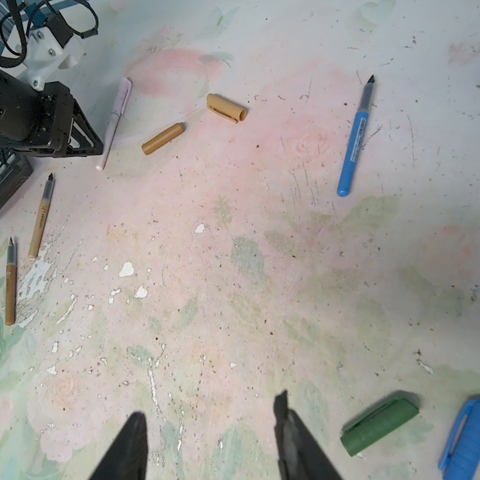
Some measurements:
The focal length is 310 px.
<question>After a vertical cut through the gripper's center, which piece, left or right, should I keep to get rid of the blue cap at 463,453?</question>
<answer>left</answer>
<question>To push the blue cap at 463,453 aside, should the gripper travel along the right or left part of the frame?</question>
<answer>right</answer>
